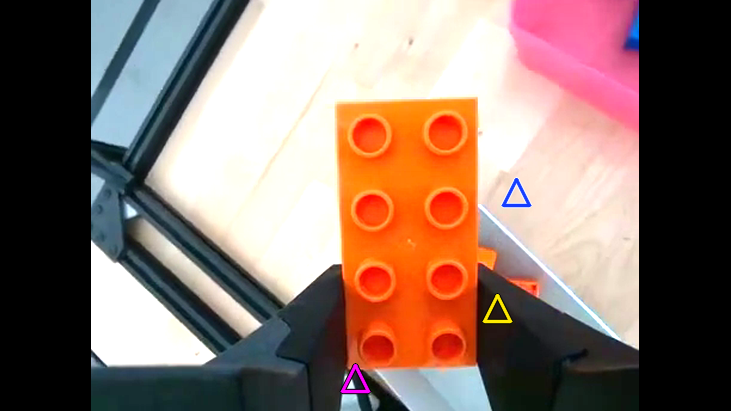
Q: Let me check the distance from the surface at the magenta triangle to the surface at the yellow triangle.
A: approx. 0.267 m
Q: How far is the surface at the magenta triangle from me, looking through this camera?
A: approx. 0.315 m
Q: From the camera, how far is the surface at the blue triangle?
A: approx. 0.312 m
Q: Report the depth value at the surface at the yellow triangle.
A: approx. 0.079 m
